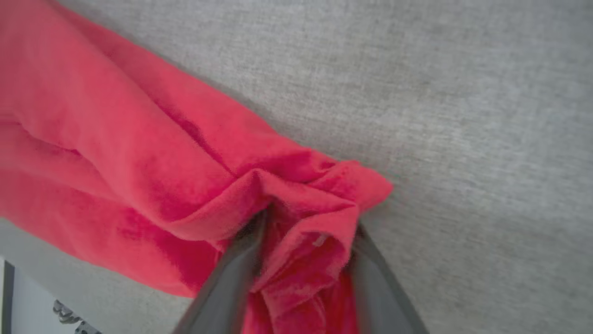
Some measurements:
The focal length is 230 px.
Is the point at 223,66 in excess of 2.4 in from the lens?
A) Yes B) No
A
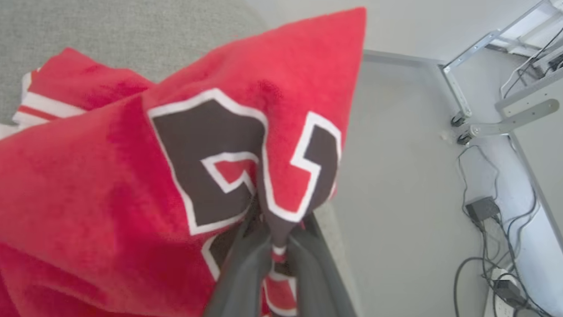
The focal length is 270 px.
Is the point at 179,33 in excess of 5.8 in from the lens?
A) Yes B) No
A
